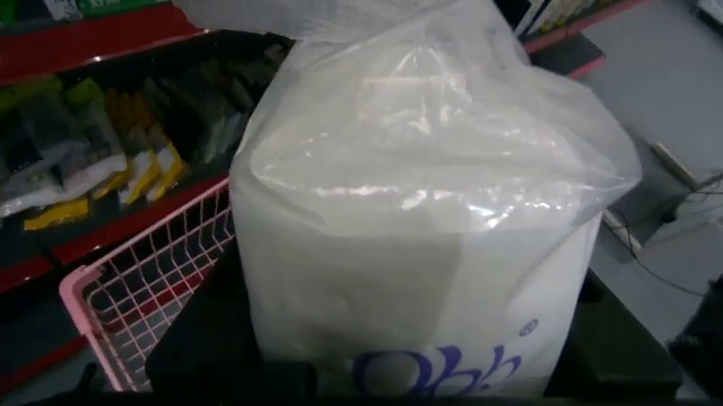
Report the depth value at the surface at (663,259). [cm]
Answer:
175.0
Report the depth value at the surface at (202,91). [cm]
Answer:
85.6
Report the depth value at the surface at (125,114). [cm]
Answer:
77.8
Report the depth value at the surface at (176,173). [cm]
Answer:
75.8
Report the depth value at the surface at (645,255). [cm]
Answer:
174.0
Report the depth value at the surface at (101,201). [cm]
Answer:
74.5
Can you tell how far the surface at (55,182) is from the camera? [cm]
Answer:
70.8
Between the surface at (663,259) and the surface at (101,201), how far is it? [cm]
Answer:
222.9
